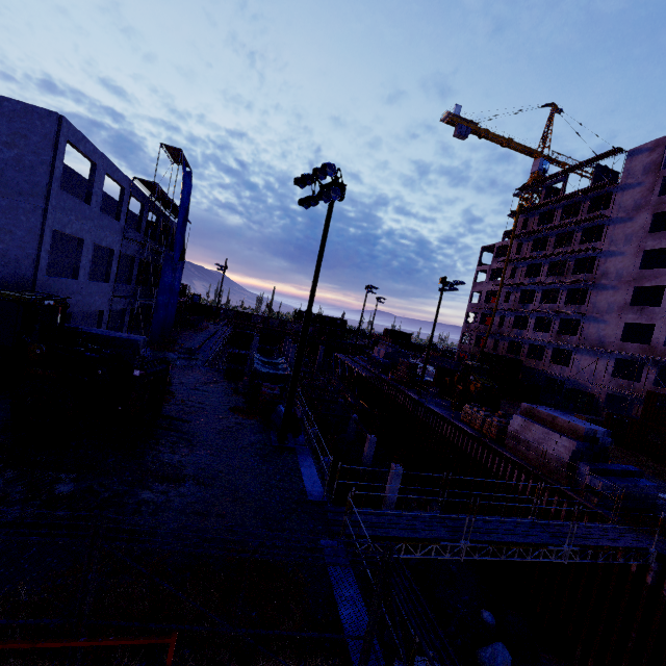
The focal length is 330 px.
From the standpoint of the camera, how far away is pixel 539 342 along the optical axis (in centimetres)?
4475

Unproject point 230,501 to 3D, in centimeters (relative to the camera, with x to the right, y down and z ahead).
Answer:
(-295, 484, 959)

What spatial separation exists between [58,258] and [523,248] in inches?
2298

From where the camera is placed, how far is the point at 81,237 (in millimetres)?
17531

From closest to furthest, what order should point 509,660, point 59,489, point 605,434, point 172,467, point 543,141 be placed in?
1. point 59,489
2. point 172,467
3. point 509,660
4. point 605,434
5. point 543,141

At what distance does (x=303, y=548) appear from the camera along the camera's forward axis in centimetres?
833

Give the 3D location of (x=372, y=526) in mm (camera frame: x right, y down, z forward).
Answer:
(1149, 5684, 9805)

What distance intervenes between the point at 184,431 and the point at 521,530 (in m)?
13.0

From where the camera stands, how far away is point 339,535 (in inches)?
345

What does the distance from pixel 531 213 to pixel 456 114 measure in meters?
25.8

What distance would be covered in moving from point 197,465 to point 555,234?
54.9m

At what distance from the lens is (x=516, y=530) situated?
11281 mm

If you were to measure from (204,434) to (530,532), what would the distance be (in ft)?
41.2

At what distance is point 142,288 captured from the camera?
93.0 feet

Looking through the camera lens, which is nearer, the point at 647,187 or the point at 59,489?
the point at 59,489

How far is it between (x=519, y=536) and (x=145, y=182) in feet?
92.2

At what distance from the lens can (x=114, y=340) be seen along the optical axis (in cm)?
1586

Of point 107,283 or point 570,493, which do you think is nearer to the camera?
point 570,493

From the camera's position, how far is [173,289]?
104ft

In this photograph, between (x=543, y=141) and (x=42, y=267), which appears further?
(x=543, y=141)

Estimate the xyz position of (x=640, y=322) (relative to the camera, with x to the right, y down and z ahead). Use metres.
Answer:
(32.55, -1.16, 35.25)

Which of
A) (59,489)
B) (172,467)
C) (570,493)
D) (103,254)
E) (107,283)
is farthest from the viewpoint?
(103,254)

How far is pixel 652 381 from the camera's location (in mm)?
33188
